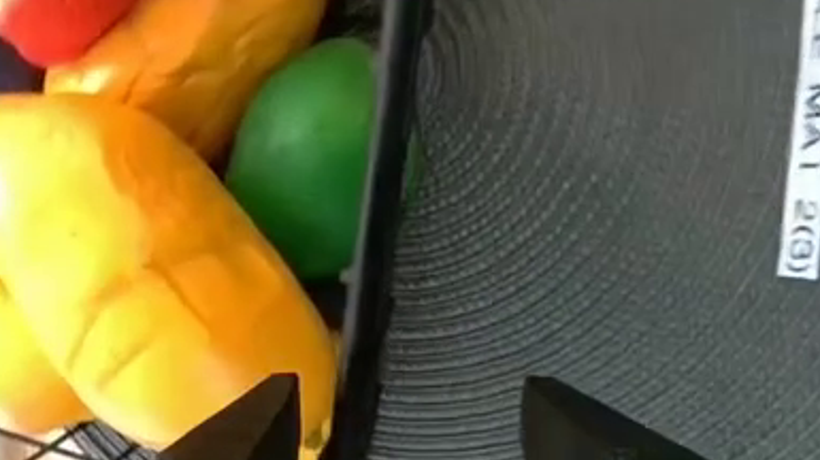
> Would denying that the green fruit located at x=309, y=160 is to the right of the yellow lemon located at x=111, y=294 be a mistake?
yes
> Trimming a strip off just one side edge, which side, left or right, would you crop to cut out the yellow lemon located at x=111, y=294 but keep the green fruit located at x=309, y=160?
left
